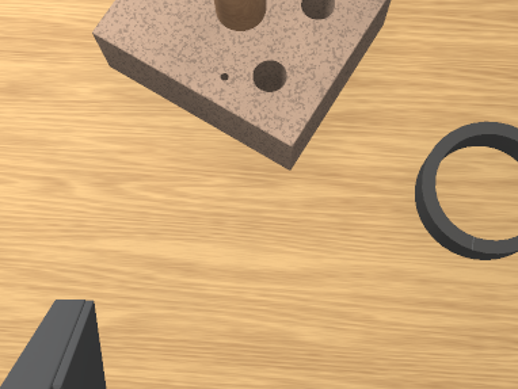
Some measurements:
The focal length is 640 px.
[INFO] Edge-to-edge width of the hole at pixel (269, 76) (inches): 0.9
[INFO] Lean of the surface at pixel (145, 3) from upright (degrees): 90
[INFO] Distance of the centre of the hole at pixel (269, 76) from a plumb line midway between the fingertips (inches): 7.7
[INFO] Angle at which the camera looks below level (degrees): 74
